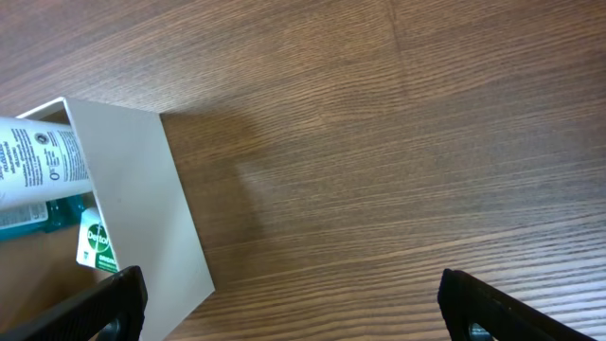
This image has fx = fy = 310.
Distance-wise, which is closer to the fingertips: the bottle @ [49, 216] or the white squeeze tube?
the white squeeze tube
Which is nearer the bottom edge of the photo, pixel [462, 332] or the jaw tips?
pixel [462, 332]
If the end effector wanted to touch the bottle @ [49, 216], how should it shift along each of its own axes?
24.1 cm to the left, 9.1 cm down, 17.3 cm forward
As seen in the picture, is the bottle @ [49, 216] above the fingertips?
yes
